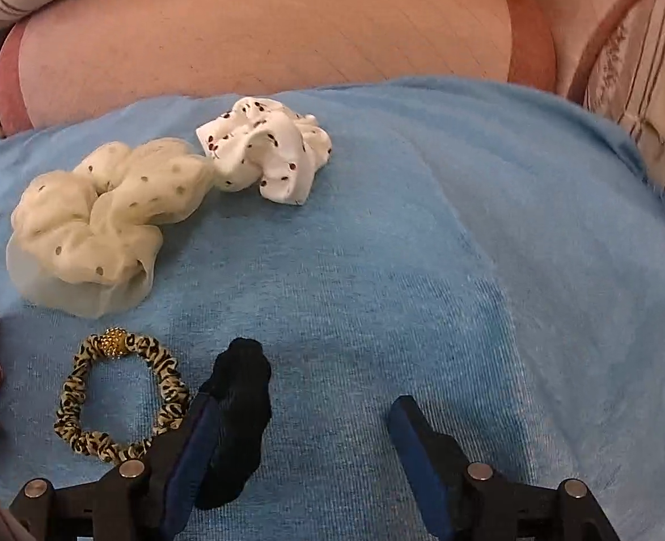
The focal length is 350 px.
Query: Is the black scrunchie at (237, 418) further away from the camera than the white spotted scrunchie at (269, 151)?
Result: No.
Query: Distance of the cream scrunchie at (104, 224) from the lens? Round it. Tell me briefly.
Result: It's about 0.13 meters away.
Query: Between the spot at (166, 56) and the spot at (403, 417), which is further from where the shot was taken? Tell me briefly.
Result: That would be the spot at (166, 56).
